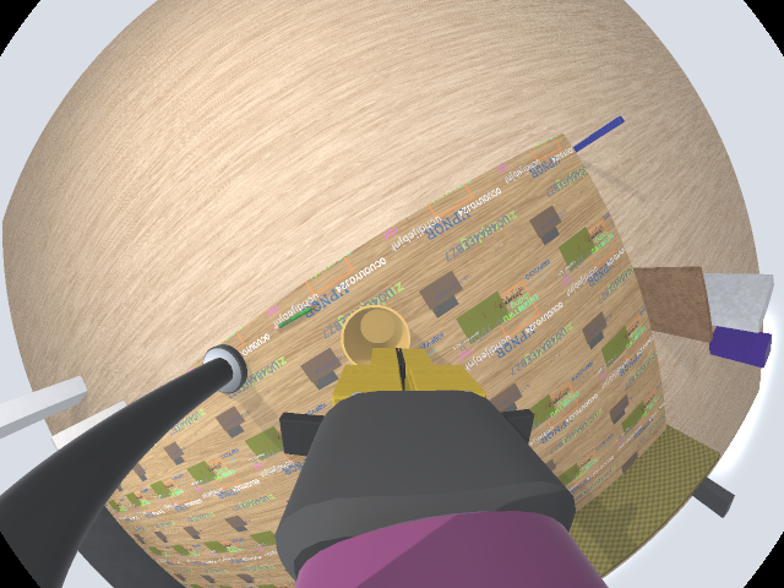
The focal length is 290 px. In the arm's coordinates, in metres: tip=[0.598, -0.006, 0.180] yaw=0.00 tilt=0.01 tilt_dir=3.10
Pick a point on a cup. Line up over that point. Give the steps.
Cup: at (373, 332)
Where the gripper would land: (390, 314)
Gap right in the image ≈ -0.027 m
Gap up in the image ≈ -0.032 m
Image right, in the arm's axes = (cos(yaw), sin(yaw)) = (cos(0.00), sin(0.00)) = (1.000, 0.000)
Image up, in the arm's axes = (-sin(yaw), cos(yaw)) = (0.000, 1.000)
Move = gap right · image right + gap up · image up = -0.027 · (1.000, 0.000) + (-0.032) · (0.000, 1.000) = (-0.027, -0.032) m
New position = tip + move = (0.598, -0.006) + (-0.027, -0.032) = (0.571, -0.038) m
Distance to move = √((-0.027)² + (-0.032)²) = 0.042 m
Already lined up (within 0.02 m)? 0.042 ≥ 0.02, so no
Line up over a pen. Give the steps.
Pen: at (294, 317)
Where the gripper would land: (390, 314)
Gap right in the image ≈ -0.155 m
Gap up in the image ≈ -0.011 m
Image right, in the arm's axes = (cos(yaw), sin(yaw)) = (cos(0.00), sin(0.00)) = (1.000, 0.000)
Image up, in the arm's axes = (-sin(yaw), cos(yaw)) = (0.000, 1.000)
Move = gap right · image right + gap up · image up = -0.155 · (1.000, 0.000) + (-0.011) · (0.000, 1.000) = (-0.155, -0.011) m
New position = tip + move = (0.598, -0.006) + (-0.155, -0.011) = (0.443, -0.017) m
Distance to move = √((-0.155)² + (-0.011)²) = 0.155 m
Already lined up (within 0.02 m)? 0.155 ≥ 0.02, so no
